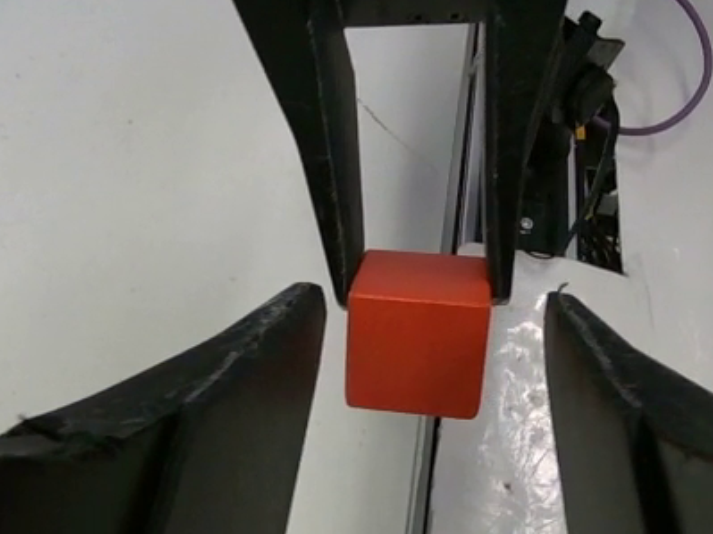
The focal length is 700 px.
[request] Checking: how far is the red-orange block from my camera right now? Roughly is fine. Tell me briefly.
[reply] Depth: 15cm.
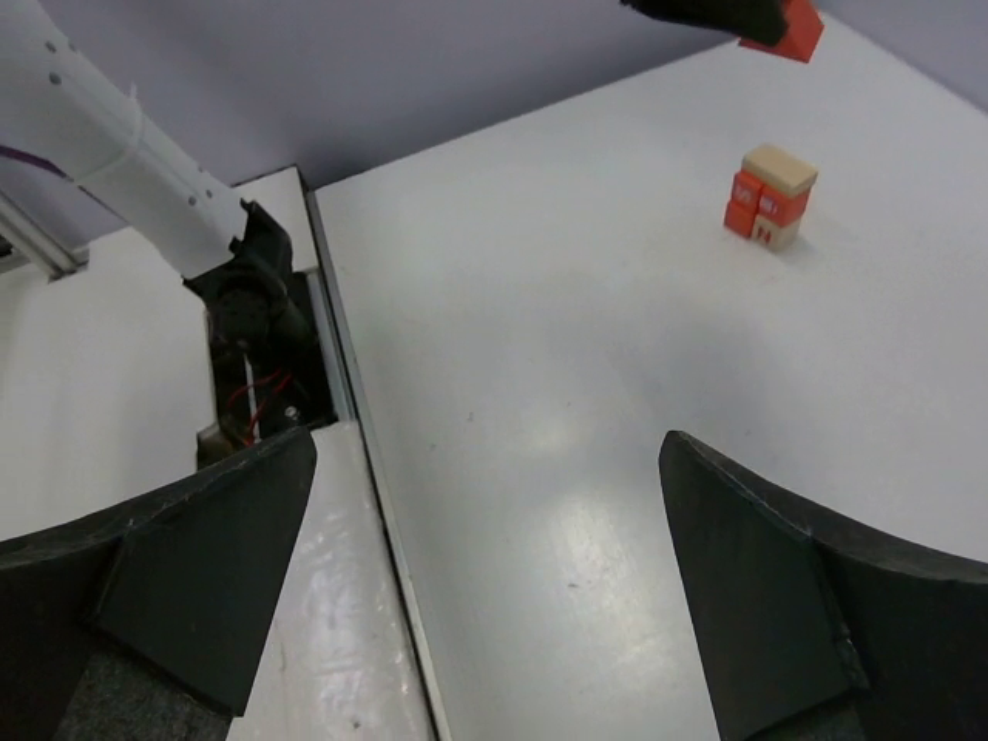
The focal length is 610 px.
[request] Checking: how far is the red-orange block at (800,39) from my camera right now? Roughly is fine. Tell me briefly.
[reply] Depth: 32cm.
